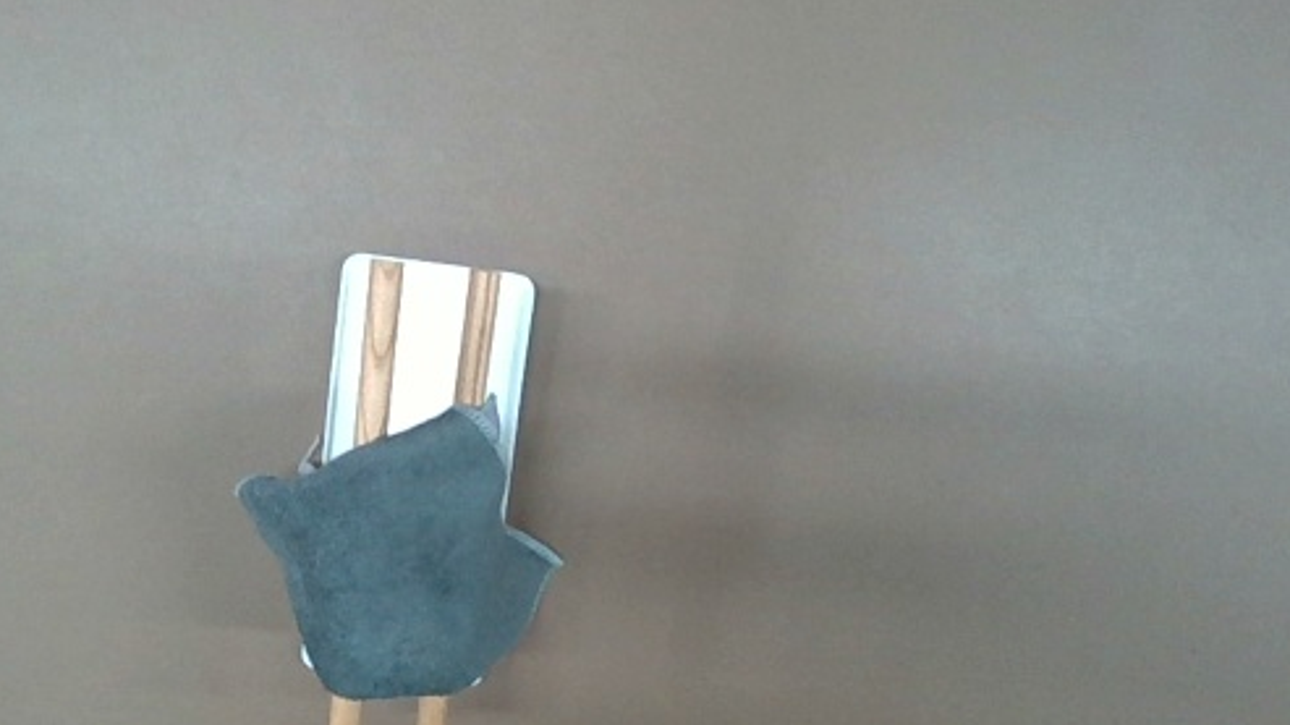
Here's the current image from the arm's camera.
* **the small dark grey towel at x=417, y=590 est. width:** 106 mm.
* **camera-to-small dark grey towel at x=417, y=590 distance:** 462 mm.
